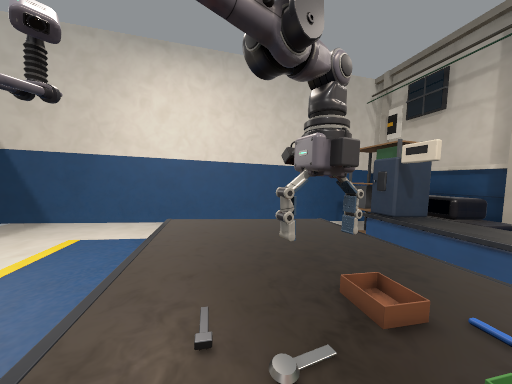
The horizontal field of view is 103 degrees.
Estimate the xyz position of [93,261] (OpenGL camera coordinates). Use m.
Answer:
(-2.105, -0.900, -2.626)

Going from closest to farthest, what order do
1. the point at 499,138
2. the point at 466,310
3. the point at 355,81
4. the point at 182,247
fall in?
the point at 466,310 → the point at 182,247 → the point at 499,138 → the point at 355,81

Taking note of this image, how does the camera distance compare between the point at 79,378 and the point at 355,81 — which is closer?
the point at 79,378

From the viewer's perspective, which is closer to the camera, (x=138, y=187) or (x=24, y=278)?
(x=24, y=278)

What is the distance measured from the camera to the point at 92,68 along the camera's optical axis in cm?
456.7

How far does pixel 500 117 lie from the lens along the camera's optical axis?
3.612m

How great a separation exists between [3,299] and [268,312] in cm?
270.9

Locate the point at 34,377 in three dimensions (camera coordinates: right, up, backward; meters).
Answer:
(-0.290, -0.242, -0.265)

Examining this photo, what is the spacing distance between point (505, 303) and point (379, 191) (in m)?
2.979

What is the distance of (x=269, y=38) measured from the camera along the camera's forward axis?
0.658 ft

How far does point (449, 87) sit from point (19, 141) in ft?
30.654

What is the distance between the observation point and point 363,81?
614.9 cm

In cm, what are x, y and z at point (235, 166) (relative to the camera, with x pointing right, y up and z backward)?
(-54.8, 68.1, -541.9)

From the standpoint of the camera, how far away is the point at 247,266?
63.4cm

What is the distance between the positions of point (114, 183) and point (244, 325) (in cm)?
555.1

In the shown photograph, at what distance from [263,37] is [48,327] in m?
2.285

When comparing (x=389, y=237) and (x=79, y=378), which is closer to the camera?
(x=79, y=378)

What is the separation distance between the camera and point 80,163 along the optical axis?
4.617m

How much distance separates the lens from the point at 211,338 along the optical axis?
0.324 metres

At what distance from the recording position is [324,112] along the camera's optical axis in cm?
27.4

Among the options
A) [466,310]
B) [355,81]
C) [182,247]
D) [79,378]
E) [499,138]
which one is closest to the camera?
[79,378]

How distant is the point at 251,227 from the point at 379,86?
7.214 metres

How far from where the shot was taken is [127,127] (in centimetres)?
479.6
